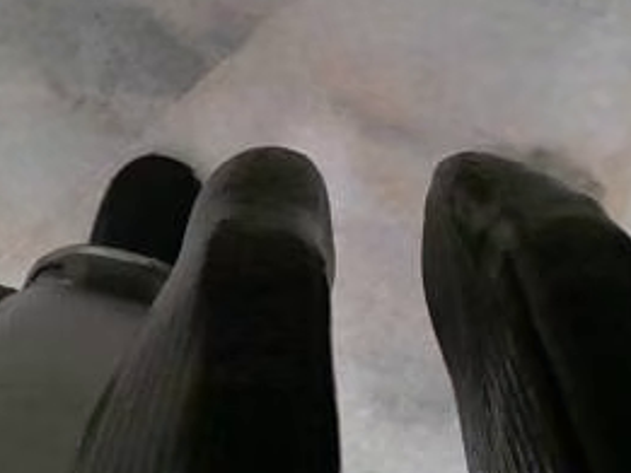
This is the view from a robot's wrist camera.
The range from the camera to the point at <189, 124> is 63.7 cm.
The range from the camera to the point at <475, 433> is 8.3 cm.
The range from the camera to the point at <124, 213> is 60.4 cm.
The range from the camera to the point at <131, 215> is 60.1 cm.
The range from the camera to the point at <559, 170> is 66.6 cm.
